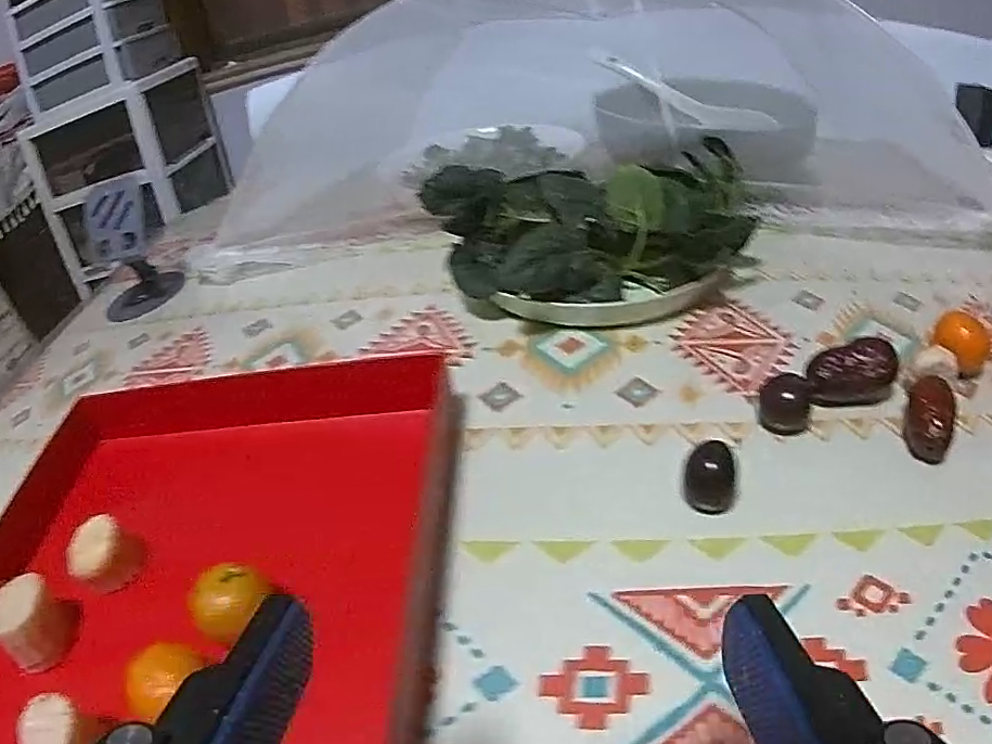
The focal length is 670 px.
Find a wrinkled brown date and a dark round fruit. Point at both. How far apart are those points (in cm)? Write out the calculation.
Wrinkled brown date: at (928, 428), depth ≈ 26.2 cm
Dark round fruit: at (711, 472), depth ≈ 25.8 cm
Difference in the image plane ≈ 11.0 cm
Depth difference = 26.2 - 25.8 = 0.4 cm
Straight-line distance = √(difference in the image plane² + depth difference²) = √(11.0² + 0.4²) = 11.0 cm
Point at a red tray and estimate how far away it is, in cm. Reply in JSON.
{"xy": [313, 477], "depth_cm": 31.0}
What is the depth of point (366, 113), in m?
0.516
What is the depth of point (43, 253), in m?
1.301
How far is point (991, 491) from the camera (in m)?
0.250
